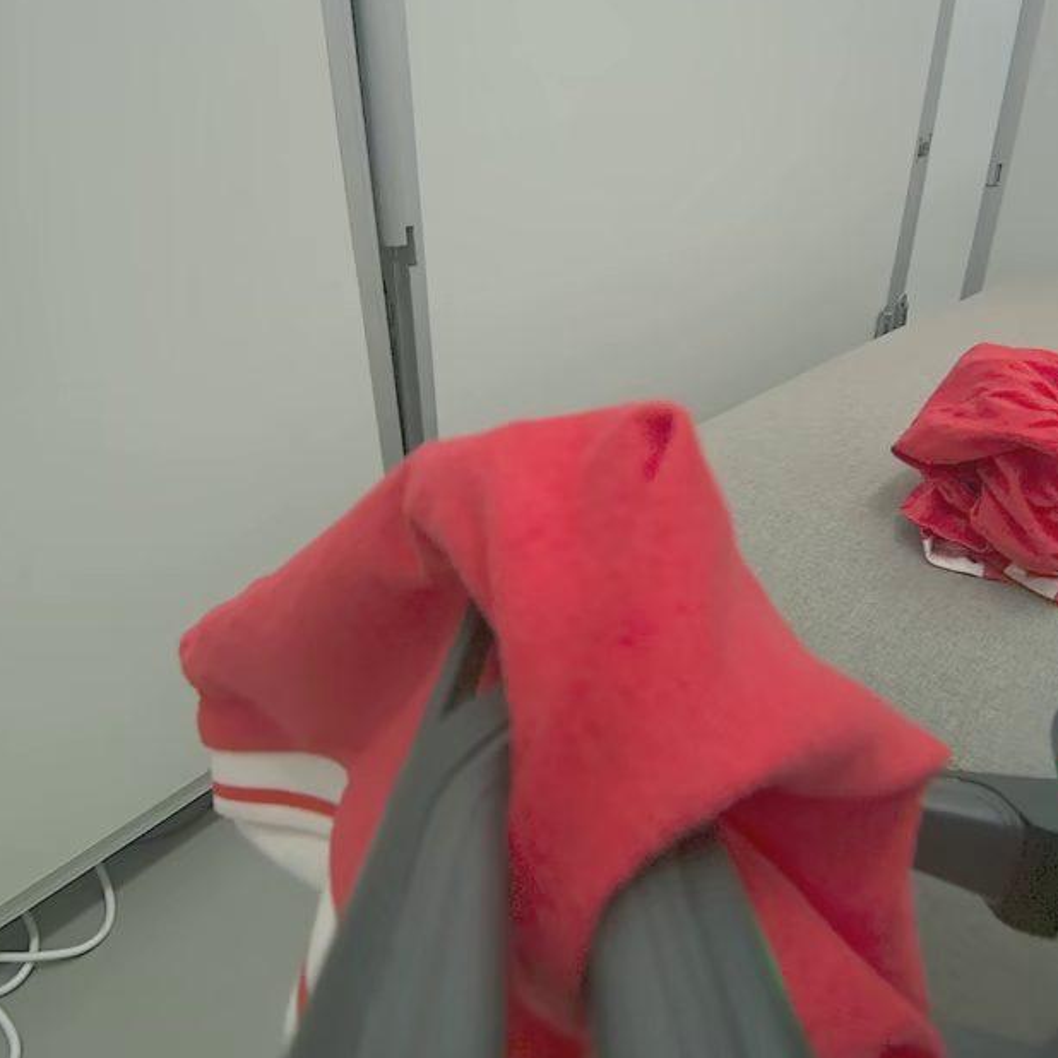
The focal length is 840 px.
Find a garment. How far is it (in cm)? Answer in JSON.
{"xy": [1022, 437], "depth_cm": 43.3}
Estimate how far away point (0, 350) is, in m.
0.514
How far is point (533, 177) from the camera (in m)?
0.800
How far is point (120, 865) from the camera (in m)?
0.749
